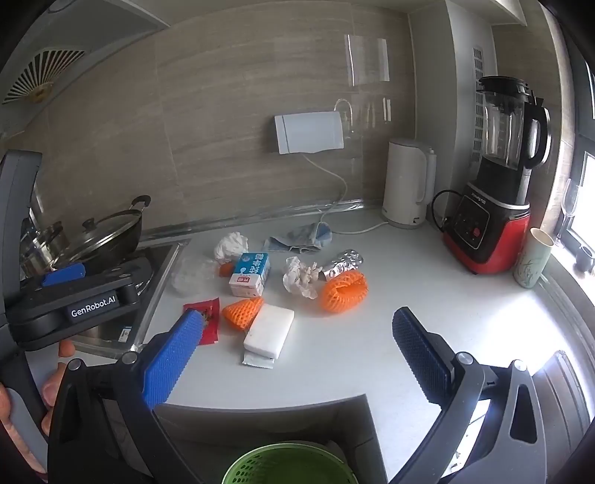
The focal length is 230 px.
(1) Estimate the real-world distance between the surface at (444, 163) and the surface at (300, 310). (in millimeters)
Solution: about 567mm
(2) Is the separation between the surface at (305, 369) and the camera under 200mm?
Solution: no
(3) distance from camera to the surface at (126, 292), in millimeters?
Solution: about 96mm
(4) In this image, is the surface at (405, 76) over 300mm away from the camera?
Solution: yes
(5) How far does the surface at (300, 310) lie from the point of view of this shot, in millimeters?
Solution: about 434mm
(6) Depth to the surface at (444, 163), please. (in millimeters)
Solution: about 535mm
(7) What's the camera's distance to the surface at (389, 248), in millimeters?
Solution: about 571mm
(8) How far is the surface at (343, 280) from where the picture was taken, in millimeters?
Solution: about 413mm
